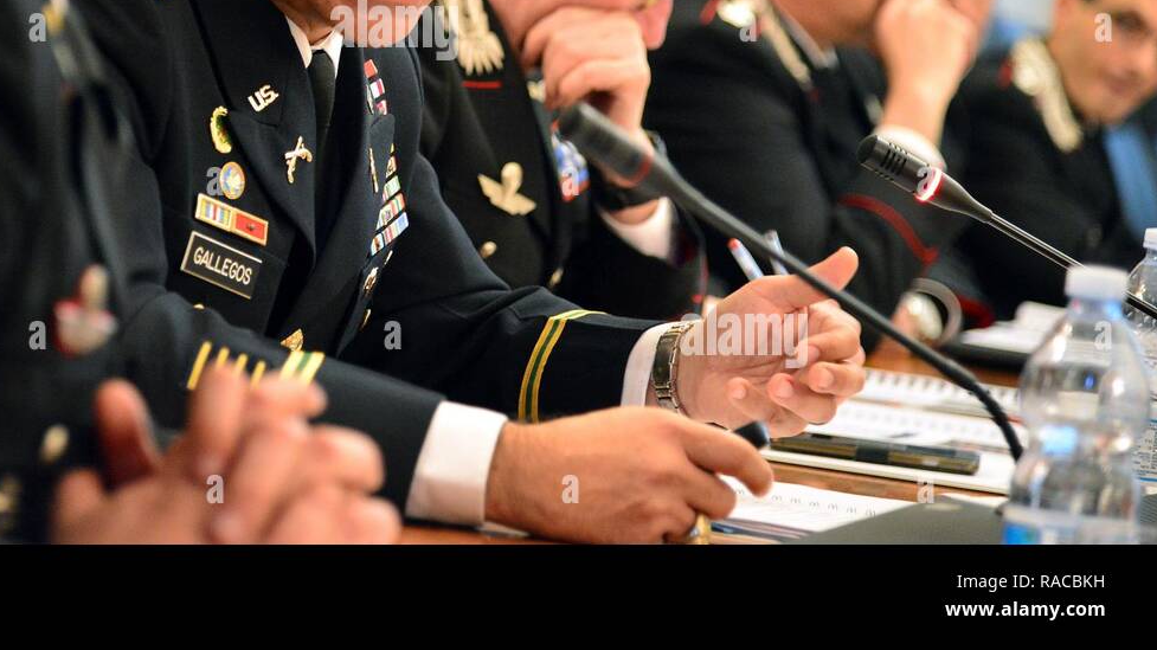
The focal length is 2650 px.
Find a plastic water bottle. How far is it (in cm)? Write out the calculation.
Location: (1081, 423)
Edge pixels: (1066, 542), (1103, 269)
Apparent size = √((1103 - 1066)² + (542 - 269)²) = 275 px
True size ≈ 16.1 cm
Depth = focal length × true size / apparent size = 2650 × 16.1 / 275 = 155.1 cm
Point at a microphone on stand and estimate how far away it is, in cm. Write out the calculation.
Location: (706, 210)
Edge pixels: (563, 113), (1020, 445)
Apparent size = √((1020 - 563)² + (445 - 113)²) = 565 px
True size ≈ 32.8 cm
Depth = focal length × true size / apparent size = 2650 × 32.8 / 565 = 153.8 cm
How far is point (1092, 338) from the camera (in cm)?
156.5
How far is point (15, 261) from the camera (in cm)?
118.7
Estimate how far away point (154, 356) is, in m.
1.493
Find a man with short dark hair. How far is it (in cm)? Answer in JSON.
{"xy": [353, 163], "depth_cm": 176.1}
